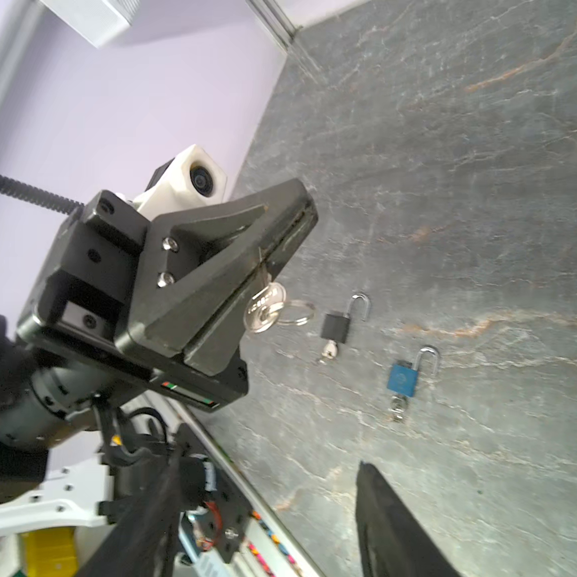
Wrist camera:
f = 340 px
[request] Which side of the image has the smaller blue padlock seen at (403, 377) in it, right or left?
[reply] Right
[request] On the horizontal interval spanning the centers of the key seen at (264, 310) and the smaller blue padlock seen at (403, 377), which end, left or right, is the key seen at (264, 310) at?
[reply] Left
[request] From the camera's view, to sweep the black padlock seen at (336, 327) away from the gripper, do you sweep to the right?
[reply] Yes
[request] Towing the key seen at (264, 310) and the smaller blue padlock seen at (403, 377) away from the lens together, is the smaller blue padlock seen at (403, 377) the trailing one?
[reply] No
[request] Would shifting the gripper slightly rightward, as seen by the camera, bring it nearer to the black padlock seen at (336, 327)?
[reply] Yes
